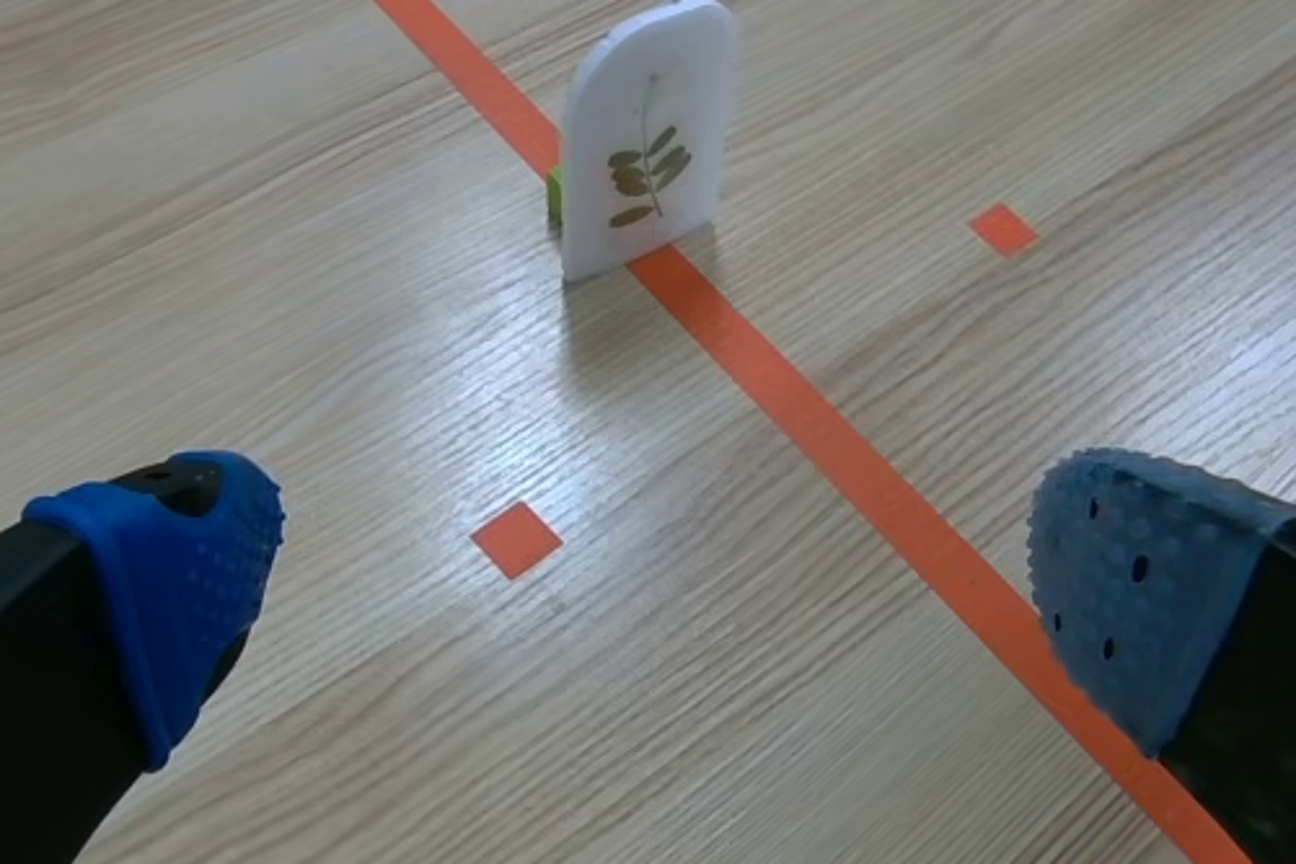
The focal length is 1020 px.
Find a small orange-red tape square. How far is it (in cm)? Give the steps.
Pixel: (518, 539)
Edges: (496, 517), (537, 563)
Apparent size = sqrt((537 - 496)**2 + (563 - 517)**2) = 62 px
Physical size ~ 1.9 cm
Distance from the camera = focal length * physical size / apparent size = 1020 * 1.9 / 62 = 31.3 cm
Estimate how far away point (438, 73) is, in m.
0.40
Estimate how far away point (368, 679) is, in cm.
29.2
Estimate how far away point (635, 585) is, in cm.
30.5
